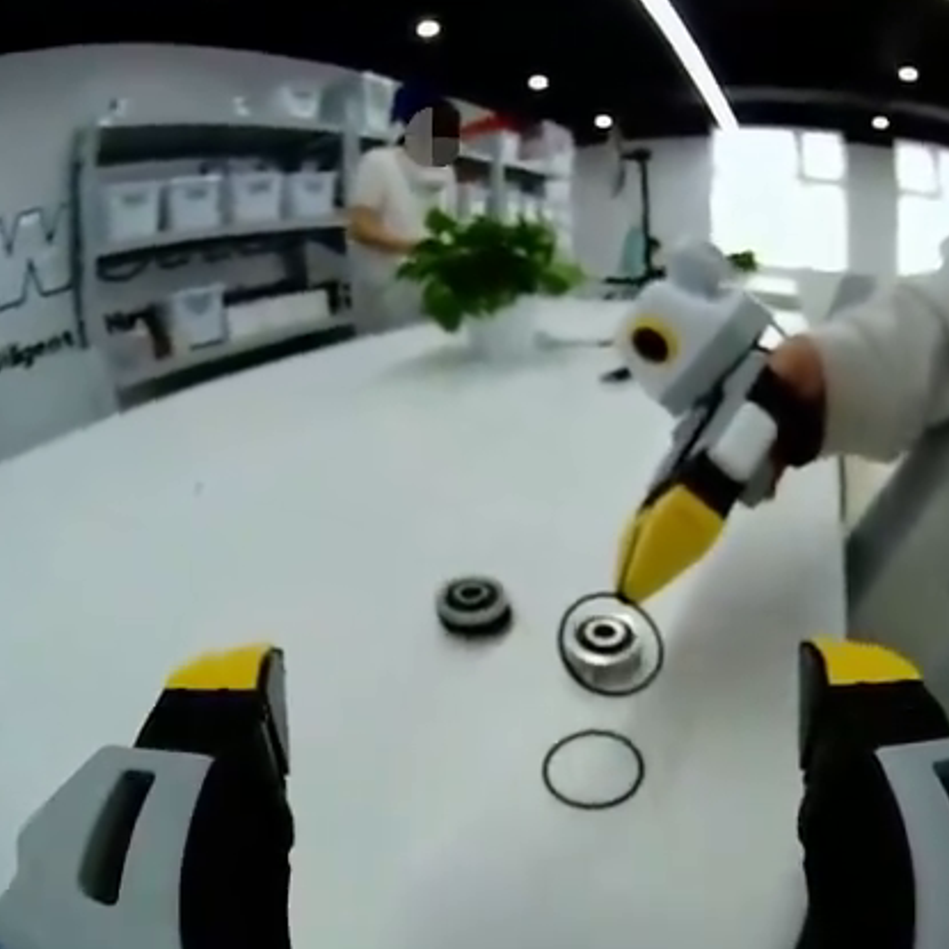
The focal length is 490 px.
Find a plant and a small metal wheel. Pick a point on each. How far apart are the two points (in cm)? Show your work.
Plant: at (483, 264), depth: about 84.4 cm
Small metal wheel: at (472, 607), depth: about 25.7 cm
Gap across the image: about 40.0 cm
Depth gap = 84.4 - 25.7 = 58.7 cm
Straight-line distance = sqrt(gap across the image^2 + depth gap^2) = sqrt(40.0^2 + 58.7^2) = 71.0 cm
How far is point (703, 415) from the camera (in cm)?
25.6
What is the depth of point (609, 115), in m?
4.675
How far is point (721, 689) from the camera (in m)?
0.209
